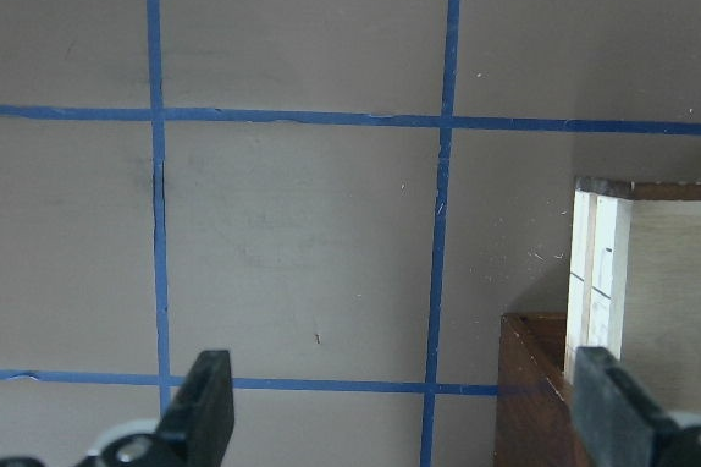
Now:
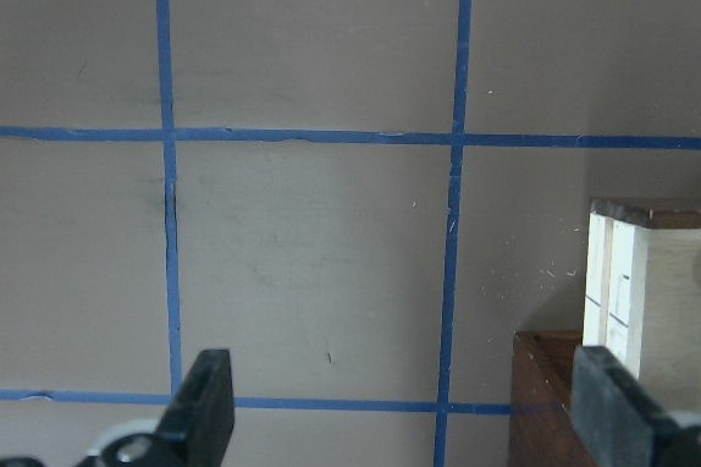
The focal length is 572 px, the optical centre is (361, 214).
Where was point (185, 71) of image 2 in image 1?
[174, 50]
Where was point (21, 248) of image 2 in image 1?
[8, 228]
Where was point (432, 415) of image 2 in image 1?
[420, 395]
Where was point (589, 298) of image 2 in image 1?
[573, 274]
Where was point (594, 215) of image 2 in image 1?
[578, 192]
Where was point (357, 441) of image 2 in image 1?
[344, 423]
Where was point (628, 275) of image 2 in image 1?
[610, 248]
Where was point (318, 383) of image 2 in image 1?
[306, 364]
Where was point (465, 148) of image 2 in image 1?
[454, 131]
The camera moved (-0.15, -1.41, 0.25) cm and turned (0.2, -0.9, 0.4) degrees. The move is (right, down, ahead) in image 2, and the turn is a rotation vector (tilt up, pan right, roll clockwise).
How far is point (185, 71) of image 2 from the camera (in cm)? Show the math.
Same point in image 1: (174, 50)
Lens distortion: small
Corrected for the turn = (174, 50) rotated by (-0.2, 0.9, -0.4) degrees = (183, 54)
Parallax in y = 54 - 71 = -17 px
Pixels from centre = 54 - 214 = -160 px
Depth = (focal length × move down - pixels from centre × move ahead) / parallax = (572 × (-1.41) - (-160) × 0.25) / (-17) = (-806.52 - (-40)) / (-17) = -766.52 / (-17) = 45.1 cm
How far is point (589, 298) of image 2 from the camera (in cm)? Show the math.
Same point in image 1: (573, 274)
Lens distortion: small
Corrected for the turn = (573, 274) rotated by (-0.2, 0.9, -0.4) degrees = (584, 275)
Parallax in y = 275 - 298 = -23 px
Pixels from centre = 275 - 214 = 61 px
Depth = (focal length × move down - pixels from centre × move ahead) / parallax = (572 × (-1.41) - 61 × 0.25) / (-23) = (-806.52 - 15.25) / (-23) = -821.77 / (-23) = 35.7 cm
